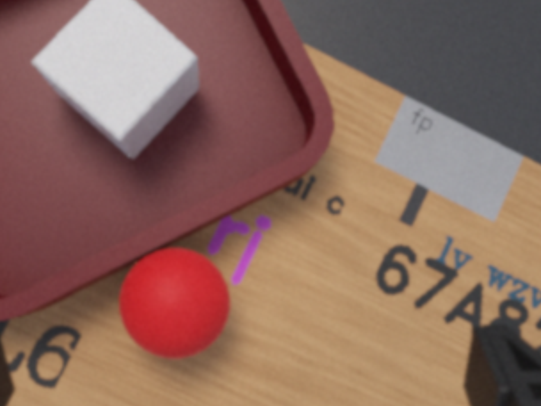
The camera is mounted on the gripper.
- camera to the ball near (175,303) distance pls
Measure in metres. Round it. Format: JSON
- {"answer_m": 0.22}
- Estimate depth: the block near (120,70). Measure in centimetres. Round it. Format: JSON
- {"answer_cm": 22}
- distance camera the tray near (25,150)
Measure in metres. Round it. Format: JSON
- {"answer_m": 0.25}
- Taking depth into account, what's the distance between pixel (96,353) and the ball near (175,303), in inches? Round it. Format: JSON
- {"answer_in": 2}
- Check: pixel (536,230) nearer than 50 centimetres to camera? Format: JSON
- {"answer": true}
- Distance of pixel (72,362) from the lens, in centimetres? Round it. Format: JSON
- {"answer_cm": 25}
